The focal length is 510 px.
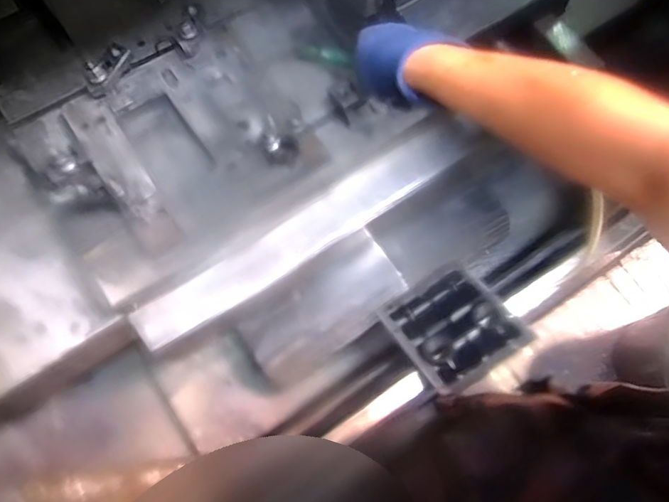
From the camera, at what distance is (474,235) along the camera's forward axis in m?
1.219

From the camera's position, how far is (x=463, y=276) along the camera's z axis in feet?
3.261

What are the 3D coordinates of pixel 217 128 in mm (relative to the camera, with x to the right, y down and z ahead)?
(-192, -204, 875)

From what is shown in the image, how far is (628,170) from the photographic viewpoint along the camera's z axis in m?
0.321

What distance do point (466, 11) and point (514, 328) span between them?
529mm

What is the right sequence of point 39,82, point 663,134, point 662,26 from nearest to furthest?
point 663,134, point 39,82, point 662,26

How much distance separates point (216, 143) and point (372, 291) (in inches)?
16.14

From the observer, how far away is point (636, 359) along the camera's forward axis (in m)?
1.305

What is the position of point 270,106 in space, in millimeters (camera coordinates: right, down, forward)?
(-109, -251, 909)

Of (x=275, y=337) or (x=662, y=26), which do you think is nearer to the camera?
(x=275, y=337)

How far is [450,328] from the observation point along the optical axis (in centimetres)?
92.0

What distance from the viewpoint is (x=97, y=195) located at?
2.595 ft

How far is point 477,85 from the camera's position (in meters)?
0.390

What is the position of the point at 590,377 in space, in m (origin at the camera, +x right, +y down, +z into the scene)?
(0.699, 0.344, 1.344)

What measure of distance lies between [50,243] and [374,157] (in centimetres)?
58.6

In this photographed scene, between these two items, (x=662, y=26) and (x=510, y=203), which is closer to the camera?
(x=510, y=203)

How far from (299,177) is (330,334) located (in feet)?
1.176

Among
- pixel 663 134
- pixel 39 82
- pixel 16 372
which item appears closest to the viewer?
pixel 663 134

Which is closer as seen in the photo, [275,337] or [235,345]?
[275,337]

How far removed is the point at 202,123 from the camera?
0.879m

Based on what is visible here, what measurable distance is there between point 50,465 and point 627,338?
142.2 centimetres

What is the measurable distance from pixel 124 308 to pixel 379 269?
470 millimetres

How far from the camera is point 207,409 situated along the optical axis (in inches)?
44.82
